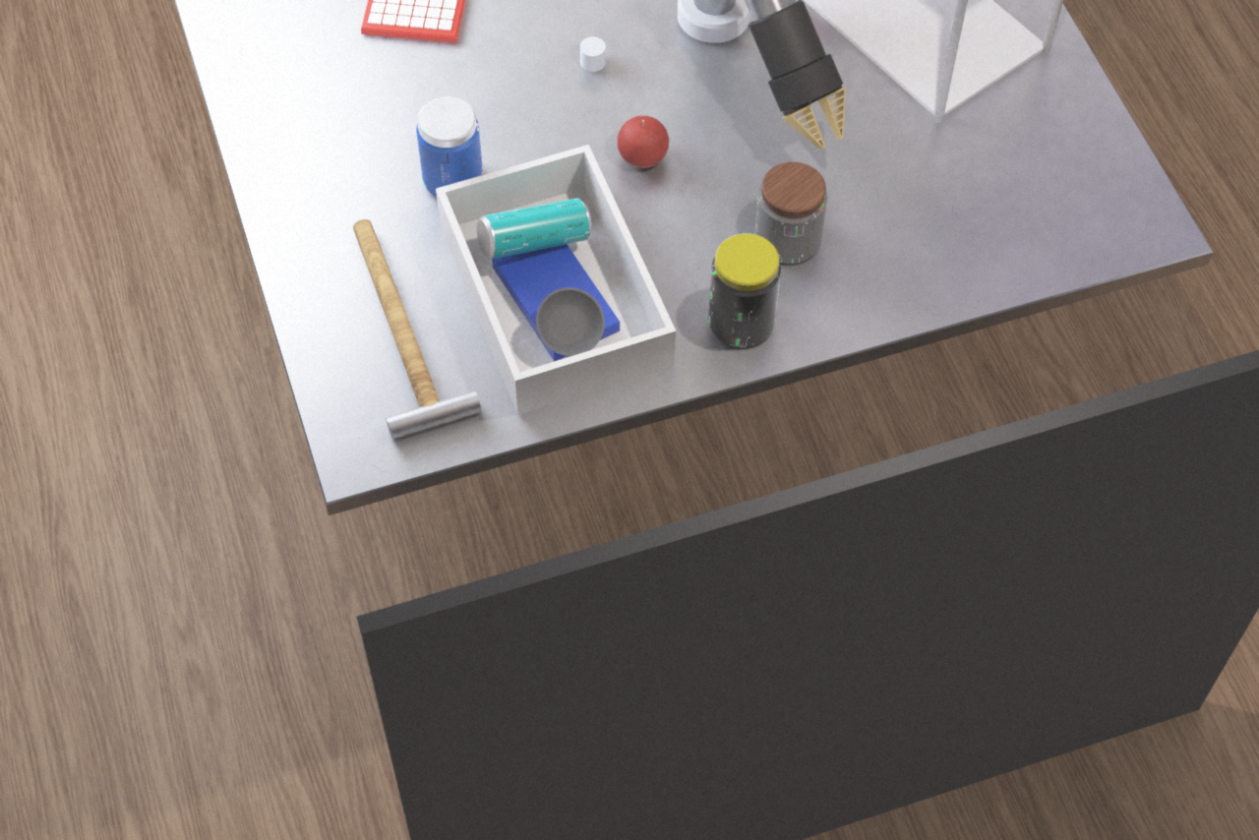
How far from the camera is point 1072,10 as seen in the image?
3.784 meters

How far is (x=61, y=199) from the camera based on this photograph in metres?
3.543

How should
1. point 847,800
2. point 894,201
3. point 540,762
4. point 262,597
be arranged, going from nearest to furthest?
point 540,762
point 894,201
point 847,800
point 262,597

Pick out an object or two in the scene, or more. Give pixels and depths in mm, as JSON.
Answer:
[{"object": "bowl", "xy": [569, 322], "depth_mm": 2485}, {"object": "jar", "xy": [792, 210], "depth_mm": 2489}]

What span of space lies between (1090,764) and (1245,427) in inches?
35.08

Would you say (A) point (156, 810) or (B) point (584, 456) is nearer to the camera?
(A) point (156, 810)

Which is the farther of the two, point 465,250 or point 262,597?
point 262,597

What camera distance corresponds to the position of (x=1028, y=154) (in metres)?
2.672

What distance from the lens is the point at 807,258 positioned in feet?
8.441

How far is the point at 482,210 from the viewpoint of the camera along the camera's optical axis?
2.599m

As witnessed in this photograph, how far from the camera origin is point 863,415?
10.895 ft

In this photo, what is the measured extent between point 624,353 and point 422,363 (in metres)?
0.244

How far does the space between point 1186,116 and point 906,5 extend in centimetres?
104.8

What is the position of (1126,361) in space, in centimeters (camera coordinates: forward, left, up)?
(337.8, -81.3, 9.6)

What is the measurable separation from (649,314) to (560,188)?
9.15 inches

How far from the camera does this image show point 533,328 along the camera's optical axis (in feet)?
8.250

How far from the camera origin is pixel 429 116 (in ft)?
8.356

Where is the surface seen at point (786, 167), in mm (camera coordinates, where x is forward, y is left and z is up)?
(2523, -192, 308)
